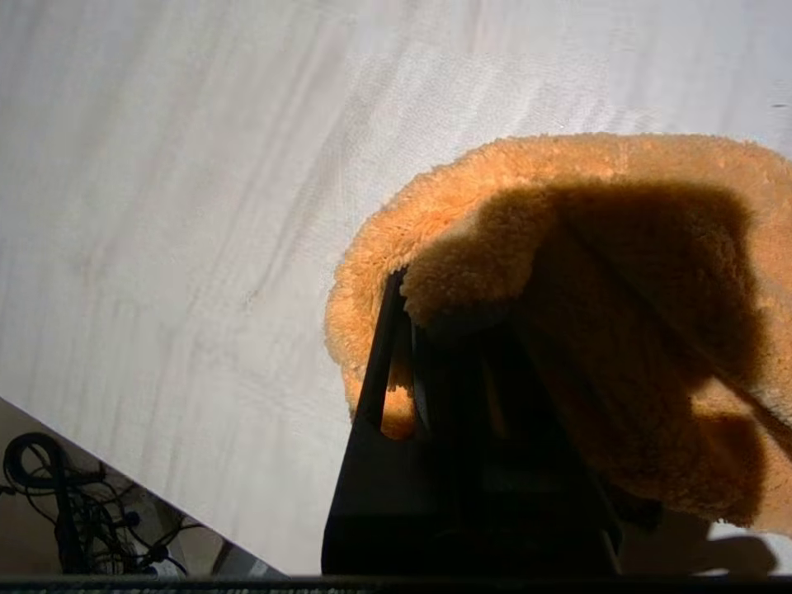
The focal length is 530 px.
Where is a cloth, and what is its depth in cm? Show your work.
Position in the image: (777, 248)
Endpoints: (611, 483), (719, 138)
Size in the image = √((719 - 611)² + (483 - 138)²) = 362 px
Physical size ≈ 9.4 cm
Distance = focal length × physical size / size in the image = 530 × 9.4 / 362 = 13.8 cm
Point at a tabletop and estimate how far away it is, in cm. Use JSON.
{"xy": [118, 205], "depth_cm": 21.8}
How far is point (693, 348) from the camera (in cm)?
13.8
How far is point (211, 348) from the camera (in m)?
0.210
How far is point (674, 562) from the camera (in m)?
0.164
